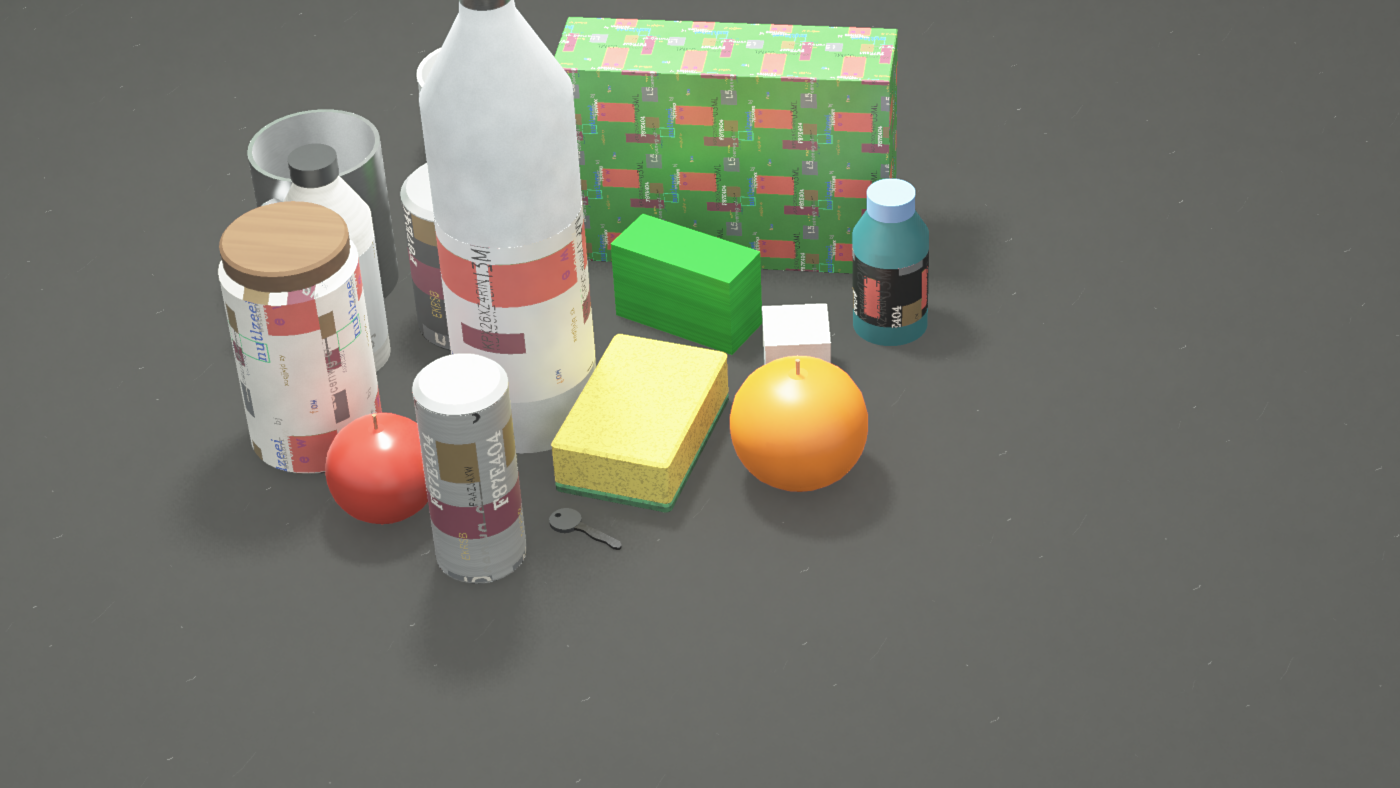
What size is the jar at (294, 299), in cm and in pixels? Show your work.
Actual size ≈ 16.2 cm
Edges: (276, 203), (325, 466)
Size in pixels = √((325 − 276)² + (466 − 203)²) = 268 px
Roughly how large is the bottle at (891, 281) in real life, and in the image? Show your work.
Actual size ≈ 11.0 cm
Edges: (891, 179), (891, 345)
Size in pixels = 345 − 179 = 166 px
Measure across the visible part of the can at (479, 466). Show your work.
Actual size ≈ 5.2 cm
Edges: (424, 473), (516, 463)
Size in pixels = √((516 − 424)² + (473 − 463)²) = 93 px
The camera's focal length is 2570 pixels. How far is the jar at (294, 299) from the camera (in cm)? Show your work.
Depth = focal length × actual size / size in pixels = 2570 × 16.2 / 268 = 155.4 cm
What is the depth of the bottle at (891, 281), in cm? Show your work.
Depth = focal length × actual size / size in pixels = 2570 × 11.0 / 166 = 170.3 cm
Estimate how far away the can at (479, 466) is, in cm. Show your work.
Depth = focal length × actual size / size in pixels = 2570 × 5.2 / 93 = 143.7 cm
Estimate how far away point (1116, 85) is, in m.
1.884
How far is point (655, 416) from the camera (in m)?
1.547
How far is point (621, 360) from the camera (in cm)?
159.1
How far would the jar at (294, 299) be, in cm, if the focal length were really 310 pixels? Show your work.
Depth = focal length × actual size / size in pixels = 310 × 16.2 / 268 = 18.7 cm
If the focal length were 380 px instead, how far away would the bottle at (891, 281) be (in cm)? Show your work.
Depth = focal length × actual size / size in pixels = 380 × 11.0 / 166 = 25.2 cm
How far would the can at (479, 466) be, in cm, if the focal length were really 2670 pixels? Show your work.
Depth = focal length × actual size / size in pixels = 2670 × 5.2 / 93 = 149.3 cm
